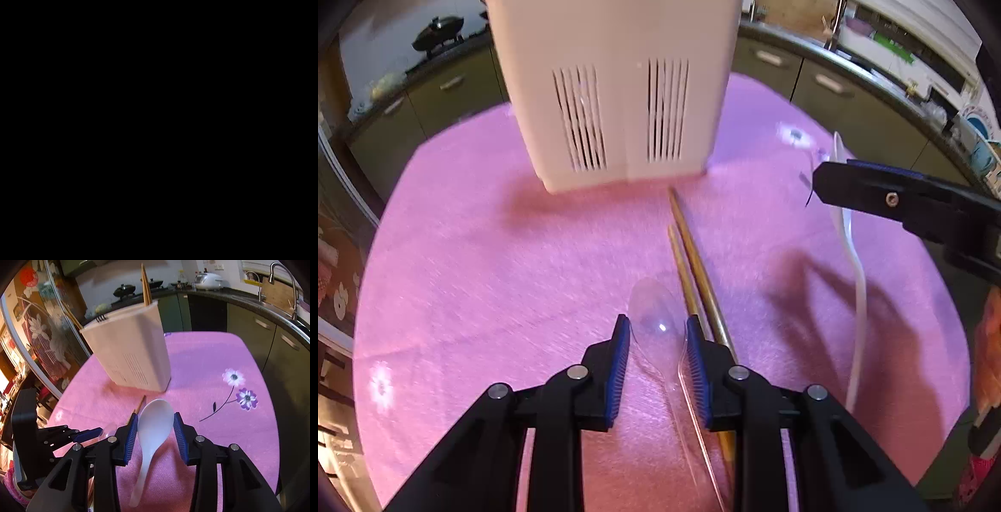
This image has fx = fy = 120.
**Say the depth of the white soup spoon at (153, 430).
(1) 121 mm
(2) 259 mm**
1

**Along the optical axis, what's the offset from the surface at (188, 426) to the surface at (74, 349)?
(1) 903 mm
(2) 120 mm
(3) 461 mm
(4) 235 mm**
1

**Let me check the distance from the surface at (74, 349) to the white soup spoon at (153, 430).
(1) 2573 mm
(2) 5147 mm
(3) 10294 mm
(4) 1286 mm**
4

